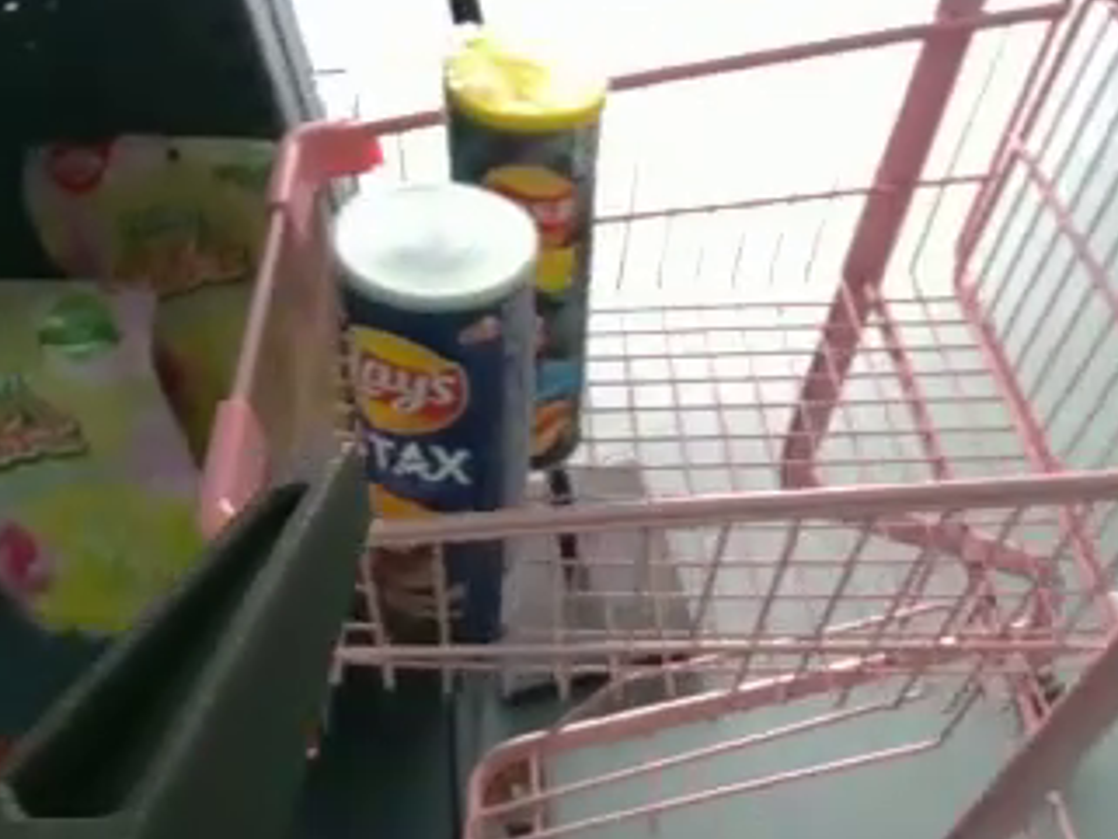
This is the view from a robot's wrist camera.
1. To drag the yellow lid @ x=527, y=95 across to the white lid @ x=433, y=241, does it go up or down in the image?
down
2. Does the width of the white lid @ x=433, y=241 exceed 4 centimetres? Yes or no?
Yes.
